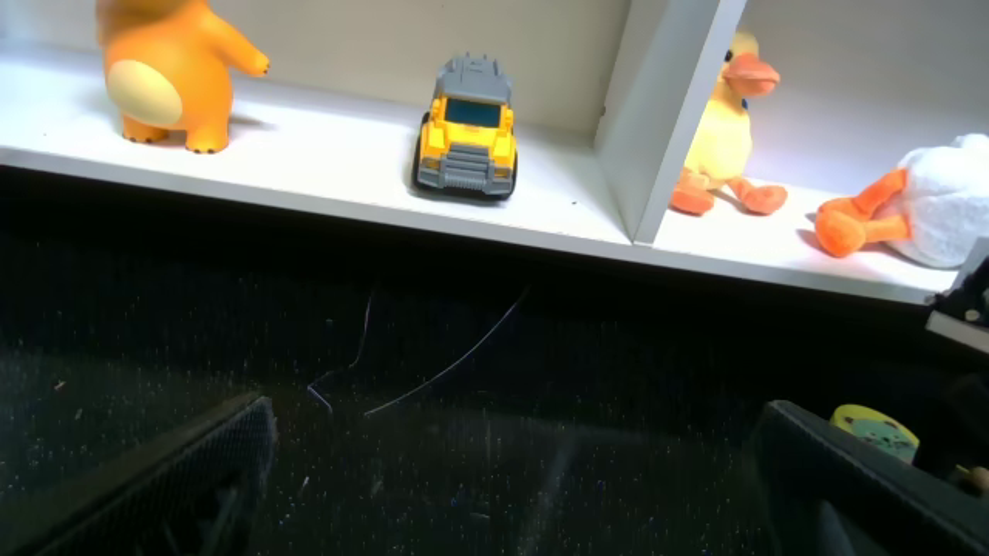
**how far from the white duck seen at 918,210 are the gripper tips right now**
15.4 inches

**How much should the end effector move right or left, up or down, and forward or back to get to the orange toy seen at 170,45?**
7.2 inches left, 2.7 inches up, 9.1 inches forward

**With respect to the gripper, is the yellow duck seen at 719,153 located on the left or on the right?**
right

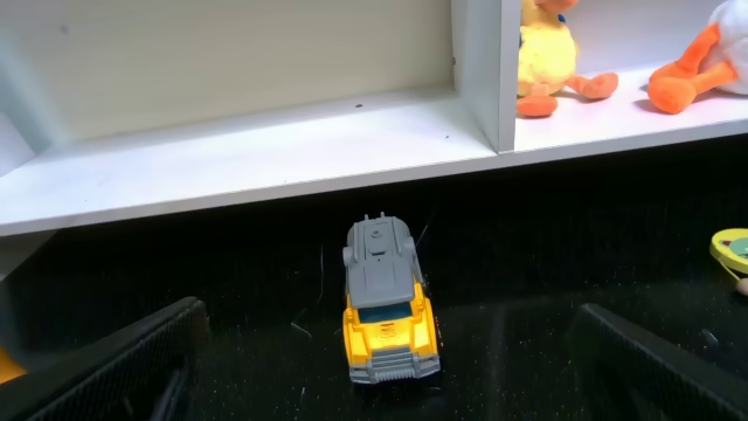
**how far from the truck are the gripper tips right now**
5.4 inches

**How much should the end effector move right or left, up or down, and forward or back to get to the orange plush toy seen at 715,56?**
11.2 inches right, 2.0 inches up, 10.9 inches forward

